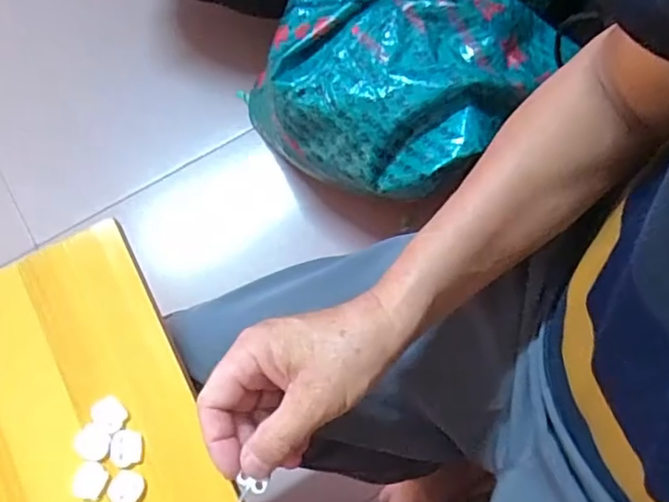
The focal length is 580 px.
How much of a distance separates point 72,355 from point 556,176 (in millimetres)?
340

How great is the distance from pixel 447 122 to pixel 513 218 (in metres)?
0.36

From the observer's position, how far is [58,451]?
1.251 feet

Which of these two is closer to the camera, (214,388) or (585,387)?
(214,388)

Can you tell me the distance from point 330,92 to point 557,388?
435 mm

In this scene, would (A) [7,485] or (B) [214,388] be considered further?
(A) [7,485]

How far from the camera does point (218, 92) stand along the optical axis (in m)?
1.01

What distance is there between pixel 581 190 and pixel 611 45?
9.1 centimetres

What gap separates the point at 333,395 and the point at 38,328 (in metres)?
0.22

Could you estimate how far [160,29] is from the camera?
95.6cm

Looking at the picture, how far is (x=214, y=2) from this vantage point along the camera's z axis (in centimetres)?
89.9

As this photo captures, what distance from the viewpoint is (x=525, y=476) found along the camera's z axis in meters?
0.47

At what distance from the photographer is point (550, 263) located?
1.457ft

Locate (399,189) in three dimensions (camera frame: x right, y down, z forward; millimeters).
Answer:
(83, -77, 733)

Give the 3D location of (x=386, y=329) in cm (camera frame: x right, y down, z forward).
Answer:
(3.0, 4.5, 33.4)

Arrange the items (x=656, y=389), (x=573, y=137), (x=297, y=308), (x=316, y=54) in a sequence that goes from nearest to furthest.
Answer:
(x=656, y=389) → (x=573, y=137) → (x=297, y=308) → (x=316, y=54)

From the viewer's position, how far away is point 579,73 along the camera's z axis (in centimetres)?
37.3

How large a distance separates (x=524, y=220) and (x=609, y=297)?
0.222 ft

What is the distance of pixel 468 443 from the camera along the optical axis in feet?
1.67

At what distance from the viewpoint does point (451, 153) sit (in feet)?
2.28

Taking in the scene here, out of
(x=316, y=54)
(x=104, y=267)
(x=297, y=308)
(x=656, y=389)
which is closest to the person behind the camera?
(x=656, y=389)

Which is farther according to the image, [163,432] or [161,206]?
[161,206]

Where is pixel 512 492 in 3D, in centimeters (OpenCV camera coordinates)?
(14.7, 20.0, 48.2)
